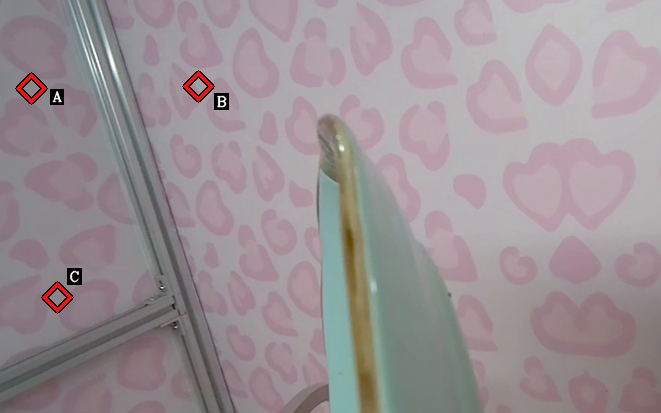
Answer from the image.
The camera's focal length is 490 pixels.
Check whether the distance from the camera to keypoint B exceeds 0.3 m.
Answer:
Yes
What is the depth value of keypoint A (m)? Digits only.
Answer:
0.734
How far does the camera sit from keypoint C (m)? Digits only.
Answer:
0.732
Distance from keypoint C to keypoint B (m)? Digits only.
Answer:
0.307
